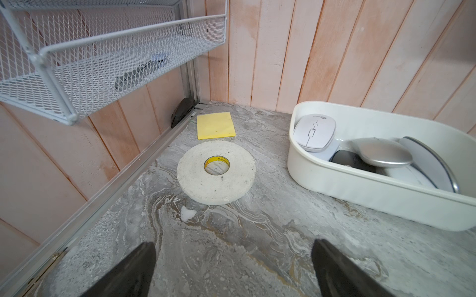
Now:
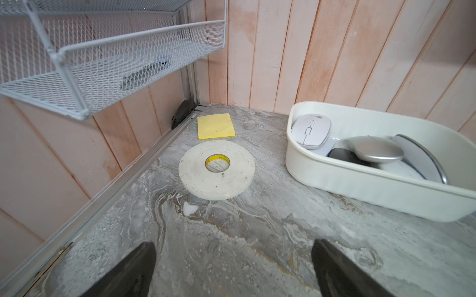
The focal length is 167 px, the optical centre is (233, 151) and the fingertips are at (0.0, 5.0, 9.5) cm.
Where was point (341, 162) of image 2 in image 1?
[344, 168]
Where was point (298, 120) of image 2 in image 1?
[301, 121]
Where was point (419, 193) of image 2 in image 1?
[426, 202]
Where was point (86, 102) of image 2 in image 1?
[74, 106]
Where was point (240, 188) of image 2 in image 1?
[239, 192]
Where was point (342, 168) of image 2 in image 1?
[346, 173]
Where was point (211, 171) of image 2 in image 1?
[210, 174]
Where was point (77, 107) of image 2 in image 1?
[64, 112]
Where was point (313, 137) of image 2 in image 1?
[316, 139]
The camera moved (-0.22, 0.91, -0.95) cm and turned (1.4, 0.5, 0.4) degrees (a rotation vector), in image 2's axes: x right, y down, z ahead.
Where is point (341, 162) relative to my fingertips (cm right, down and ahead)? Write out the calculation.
Match in image 1: (344, 168)
Lens distortion: small
Corrected for the turn = (344, 168) rotated by (-1.4, -0.5, -0.4) degrees = (342, 171)
Shift in y = 171 − 162 = 9 px, too small to triangulate
Depth ≈ 19.9 cm
Right of the camera = (x − centre x) × depth / focal length = (341 − 233) × 19.9 / 167 = 12.9 cm
Down from the camera = (y − centre y) × depth / focal length = (162 − 151) × 19.9 / 167 = 1.3 cm
From the fingertips = (right, down, depth) − fingertips = (12.9, 1.3, 19.9) − (0.0, 5.0, 9.5) = (12.9, -3.7, 10.4) cm
Between the fingers? no
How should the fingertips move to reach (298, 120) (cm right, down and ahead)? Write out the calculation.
Match in image 1: (301, 121)
Lens distortion: small
Corrected for the turn = (301, 121) rotated by (-1.4, -0.5, -0.4) degrees = (299, 125)
Shift in y = 125 − 120 = 5 px, too small to triangulate
Depth ≈ 29.9 cm
Right of the camera ≈ 11.5 cm
Down from the camera ≈ -5.2 cm
From the fingertips = (right, down, depth) − fingertips = (11.5, -5.2, 29.9) − (0.0, 5.0, 9.5) = (11.5, -10.2, 20.4) cm
Between the fingers? no
